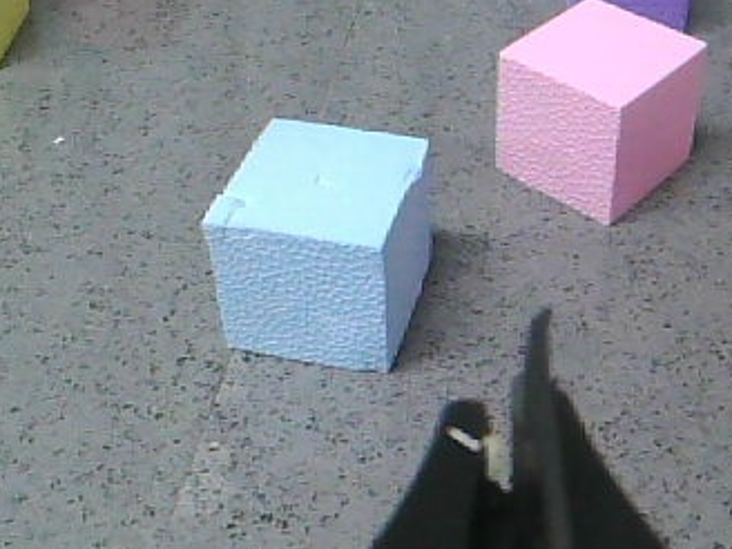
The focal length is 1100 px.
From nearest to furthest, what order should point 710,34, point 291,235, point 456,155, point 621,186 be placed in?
point 291,235
point 621,186
point 456,155
point 710,34

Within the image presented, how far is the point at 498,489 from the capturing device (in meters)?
0.10

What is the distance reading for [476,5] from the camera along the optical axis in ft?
1.89

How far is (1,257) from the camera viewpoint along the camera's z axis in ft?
1.46

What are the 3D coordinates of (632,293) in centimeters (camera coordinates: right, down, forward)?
(10.0, 0.8, 40.9)

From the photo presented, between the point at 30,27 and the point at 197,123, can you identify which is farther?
the point at 30,27

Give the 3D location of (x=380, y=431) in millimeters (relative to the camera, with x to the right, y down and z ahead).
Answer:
(5, 52, 370)

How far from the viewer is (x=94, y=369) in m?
0.40

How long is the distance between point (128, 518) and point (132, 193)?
0.16 metres

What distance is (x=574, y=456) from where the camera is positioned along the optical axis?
0.321 feet

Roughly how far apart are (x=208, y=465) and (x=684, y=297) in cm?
18.0

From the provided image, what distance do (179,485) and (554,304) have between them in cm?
14.6

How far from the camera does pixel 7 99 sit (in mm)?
526

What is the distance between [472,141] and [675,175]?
91 millimetres

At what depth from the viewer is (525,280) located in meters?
0.42

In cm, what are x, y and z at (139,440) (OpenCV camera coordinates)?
(-7.2, 5.3, 37.4)

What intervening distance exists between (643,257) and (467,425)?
332 millimetres

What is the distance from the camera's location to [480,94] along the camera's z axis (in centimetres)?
51.2

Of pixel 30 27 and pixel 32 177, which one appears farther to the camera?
pixel 30 27

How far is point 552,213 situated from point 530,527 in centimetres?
36.1

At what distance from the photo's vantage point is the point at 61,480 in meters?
0.36

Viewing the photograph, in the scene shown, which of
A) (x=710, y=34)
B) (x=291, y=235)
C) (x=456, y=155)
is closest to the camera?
(x=291, y=235)

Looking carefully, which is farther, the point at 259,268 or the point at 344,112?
the point at 344,112
